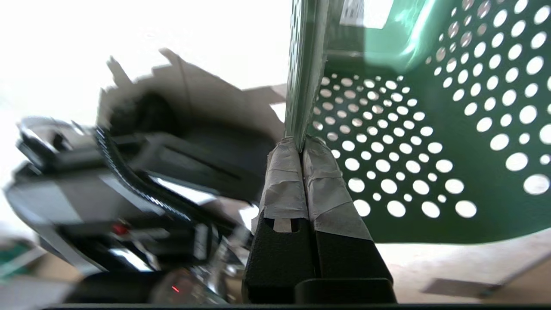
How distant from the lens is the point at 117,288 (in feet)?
1.369

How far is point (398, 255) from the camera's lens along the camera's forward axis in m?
0.967

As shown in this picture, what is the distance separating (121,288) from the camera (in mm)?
417

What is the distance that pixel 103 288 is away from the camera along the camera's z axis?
1.364 feet

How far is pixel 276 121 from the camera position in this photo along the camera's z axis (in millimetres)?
603

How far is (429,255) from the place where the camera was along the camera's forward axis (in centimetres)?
95.9

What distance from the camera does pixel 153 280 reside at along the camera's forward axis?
17.16 inches

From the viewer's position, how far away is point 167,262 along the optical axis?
0.617m
